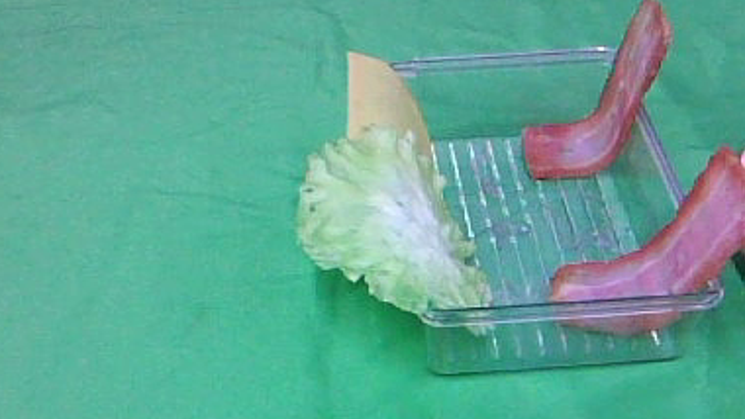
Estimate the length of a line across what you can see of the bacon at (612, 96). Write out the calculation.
Real span ≈ 10.2 cm
Endpoints: (540, 177), (671, 32)
Span in the image = sqrt((671 - 540)^2 + (177 - 32)^2) = 195 px
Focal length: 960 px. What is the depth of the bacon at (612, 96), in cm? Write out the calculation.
Distance from the camera = focal length * real span / span in the image = 960 * 10.2 / 195 = 50.2 cm
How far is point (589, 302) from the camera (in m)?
0.42
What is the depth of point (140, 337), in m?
0.47
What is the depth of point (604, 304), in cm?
42.1
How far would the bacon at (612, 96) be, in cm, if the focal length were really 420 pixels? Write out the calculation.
Distance from the camera = focal length * real span / span in the image = 420 * 10.2 / 195 = 22.0 cm
